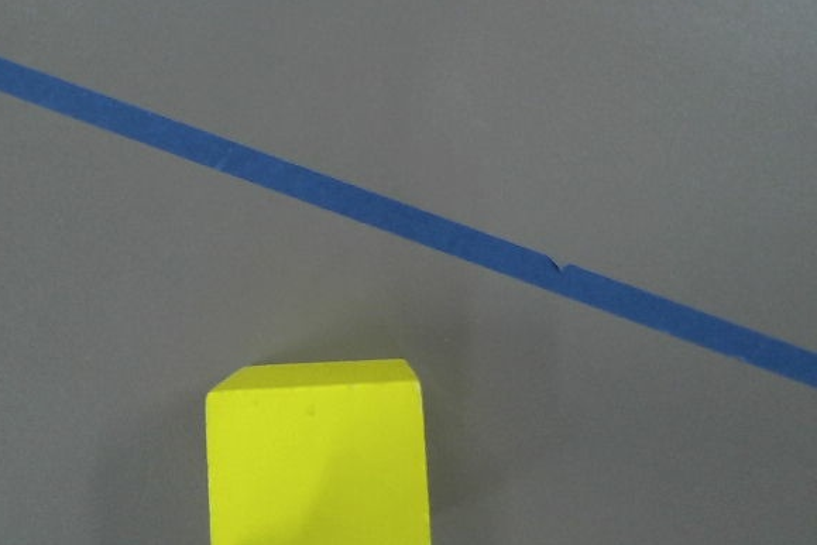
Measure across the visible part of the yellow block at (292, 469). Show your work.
Physical size ≈ 4.9 cm
Opposite edges: (209, 473), (425, 464)
Size in the image = √((425 − 209)² + (473 − 464)²) = 216 px
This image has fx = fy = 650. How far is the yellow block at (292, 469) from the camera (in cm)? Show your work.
Distance = focal length × physical size ÷ size in the image = 650 × 4.9 ÷ 216 = 14.7 cm
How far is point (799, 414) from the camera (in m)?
0.200
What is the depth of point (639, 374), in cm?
20.1
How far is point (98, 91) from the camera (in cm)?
20.6
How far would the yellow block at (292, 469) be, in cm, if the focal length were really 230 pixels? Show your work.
Distance = focal length × physical size ÷ size in the image = 230 × 4.9 ÷ 216 = 5.2 cm
